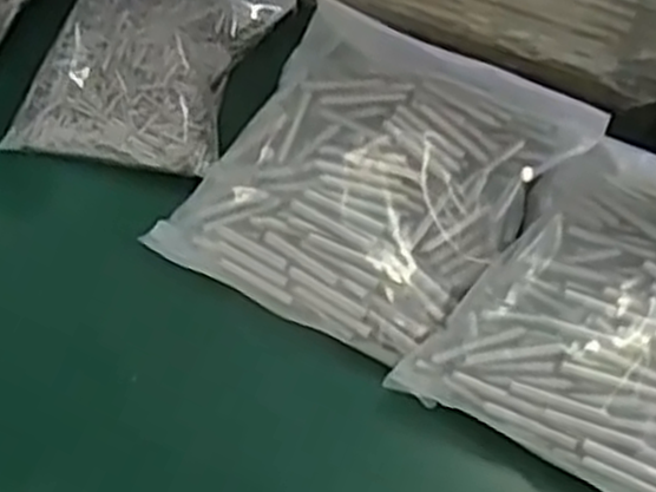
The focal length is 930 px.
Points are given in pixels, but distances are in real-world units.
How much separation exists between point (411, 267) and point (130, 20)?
0.819 ft

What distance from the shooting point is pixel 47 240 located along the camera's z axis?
1.884 feet

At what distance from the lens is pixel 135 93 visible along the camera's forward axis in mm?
571

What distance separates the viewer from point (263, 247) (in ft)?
1.675

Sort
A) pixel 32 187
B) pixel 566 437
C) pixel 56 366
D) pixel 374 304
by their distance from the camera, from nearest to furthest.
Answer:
pixel 566 437
pixel 374 304
pixel 56 366
pixel 32 187

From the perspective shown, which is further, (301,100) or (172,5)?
(172,5)

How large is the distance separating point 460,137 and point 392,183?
0.165 feet

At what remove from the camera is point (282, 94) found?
54.9cm

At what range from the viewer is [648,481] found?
421 millimetres

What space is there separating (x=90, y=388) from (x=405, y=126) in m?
0.229

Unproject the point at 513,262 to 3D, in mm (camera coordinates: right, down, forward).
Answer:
(96, 9, 479)

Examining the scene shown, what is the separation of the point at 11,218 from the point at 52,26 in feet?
0.417

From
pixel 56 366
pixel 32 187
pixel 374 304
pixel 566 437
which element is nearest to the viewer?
pixel 566 437

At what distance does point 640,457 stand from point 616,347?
5.4 centimetres

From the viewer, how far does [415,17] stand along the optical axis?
562mm

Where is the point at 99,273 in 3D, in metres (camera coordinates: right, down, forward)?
(-0.134, 0.017, 0.553)

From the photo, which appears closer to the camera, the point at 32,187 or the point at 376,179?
the point at 376,179

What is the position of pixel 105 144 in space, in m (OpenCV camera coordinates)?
(-0.132, -0.059, 0.565)

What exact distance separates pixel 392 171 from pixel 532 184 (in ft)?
0.269

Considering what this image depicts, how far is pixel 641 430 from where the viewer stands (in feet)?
1.389

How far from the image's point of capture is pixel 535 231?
1.605 ft

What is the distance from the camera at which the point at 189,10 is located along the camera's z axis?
596 millimetres

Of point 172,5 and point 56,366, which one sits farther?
point 172,5
